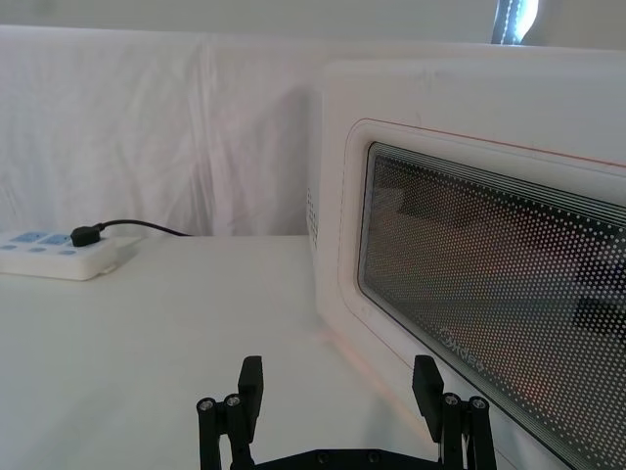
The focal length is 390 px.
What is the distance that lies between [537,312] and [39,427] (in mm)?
328

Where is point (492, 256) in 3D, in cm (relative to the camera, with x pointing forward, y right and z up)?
(20.6, 9.4, -1.1)

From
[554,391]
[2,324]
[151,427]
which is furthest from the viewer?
[2,324]

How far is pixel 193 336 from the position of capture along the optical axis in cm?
37.5

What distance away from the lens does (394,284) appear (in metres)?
0.284

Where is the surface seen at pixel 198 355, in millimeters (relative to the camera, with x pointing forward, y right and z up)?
(349, -107, -109)

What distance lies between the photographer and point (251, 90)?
611 mm

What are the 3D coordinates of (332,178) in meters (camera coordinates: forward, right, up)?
(0.333, 0.013, 0.048)

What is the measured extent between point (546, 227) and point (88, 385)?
34.1cm

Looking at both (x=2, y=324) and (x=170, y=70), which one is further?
(x=170, y=70)

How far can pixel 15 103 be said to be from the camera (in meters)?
0.594

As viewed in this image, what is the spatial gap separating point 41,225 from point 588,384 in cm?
77.7

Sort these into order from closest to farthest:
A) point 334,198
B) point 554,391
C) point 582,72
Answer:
point 582,72 → point 554,391 → point 334,198

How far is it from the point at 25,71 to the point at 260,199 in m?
0.400

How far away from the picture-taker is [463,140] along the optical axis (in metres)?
0.207

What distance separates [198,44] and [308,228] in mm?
331

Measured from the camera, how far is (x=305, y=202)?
2.237ft

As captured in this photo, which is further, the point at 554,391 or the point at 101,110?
the point at 101,110

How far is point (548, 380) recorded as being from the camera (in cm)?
18.3

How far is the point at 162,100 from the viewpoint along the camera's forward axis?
1.997ft

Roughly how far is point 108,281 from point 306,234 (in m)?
0.333

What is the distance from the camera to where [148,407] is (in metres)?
0.291

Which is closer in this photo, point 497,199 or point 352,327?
point 497,199
